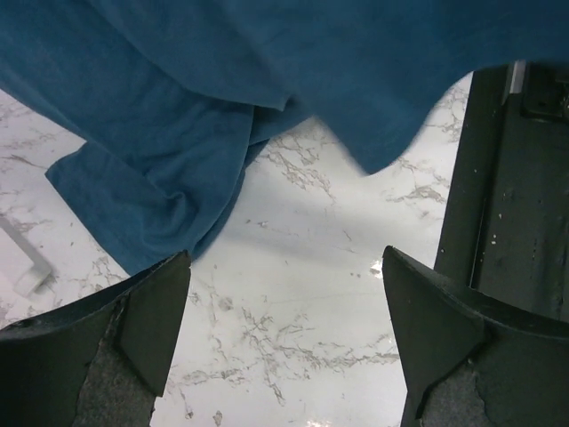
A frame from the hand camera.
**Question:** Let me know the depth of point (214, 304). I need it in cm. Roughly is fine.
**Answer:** 32 centimetres

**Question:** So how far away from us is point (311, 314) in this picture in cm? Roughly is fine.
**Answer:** 30 centimetres

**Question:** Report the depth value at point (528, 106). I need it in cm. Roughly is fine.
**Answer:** 33 centimetres

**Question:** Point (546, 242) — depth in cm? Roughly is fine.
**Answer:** 29 centimetres

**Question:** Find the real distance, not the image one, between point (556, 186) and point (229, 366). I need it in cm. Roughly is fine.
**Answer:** 33 centimetres

